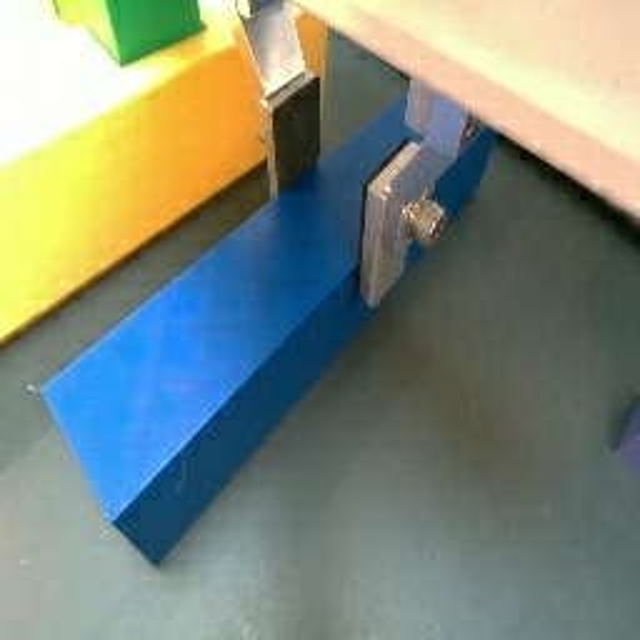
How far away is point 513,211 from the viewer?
20.6 centimetres

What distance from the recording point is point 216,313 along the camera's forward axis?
116mm

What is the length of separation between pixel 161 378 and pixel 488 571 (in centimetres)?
11.1

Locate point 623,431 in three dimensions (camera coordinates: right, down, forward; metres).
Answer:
(0.121, 0.033, 0.151)

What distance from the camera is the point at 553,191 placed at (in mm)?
216

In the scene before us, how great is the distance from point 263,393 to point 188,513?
0.116ft

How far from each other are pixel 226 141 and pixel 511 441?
153 millimetres

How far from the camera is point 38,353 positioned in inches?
5.86

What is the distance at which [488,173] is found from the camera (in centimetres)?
21.9

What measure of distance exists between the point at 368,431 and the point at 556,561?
0.069m

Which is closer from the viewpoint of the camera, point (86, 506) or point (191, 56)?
point (86, 506)

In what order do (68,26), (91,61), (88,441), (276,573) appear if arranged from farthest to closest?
(68,26) > (91,61) > (276,573) > (88,441)

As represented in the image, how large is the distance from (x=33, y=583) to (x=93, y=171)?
10.3 cm

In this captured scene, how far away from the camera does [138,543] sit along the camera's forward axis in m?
0.101

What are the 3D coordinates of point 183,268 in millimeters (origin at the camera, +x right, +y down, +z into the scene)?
(-57, -17, 173)

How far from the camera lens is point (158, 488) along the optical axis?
0.096 metres

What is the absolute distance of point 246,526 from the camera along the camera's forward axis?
12.6 centimetres

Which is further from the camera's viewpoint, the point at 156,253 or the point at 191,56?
the point at 156,253

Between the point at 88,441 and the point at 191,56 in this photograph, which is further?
the point at 191,56

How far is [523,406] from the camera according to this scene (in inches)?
6.04

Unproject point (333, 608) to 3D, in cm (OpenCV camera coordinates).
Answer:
(0.6, 6.6, 11.7)

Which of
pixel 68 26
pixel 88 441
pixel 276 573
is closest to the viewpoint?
pixel 88 441
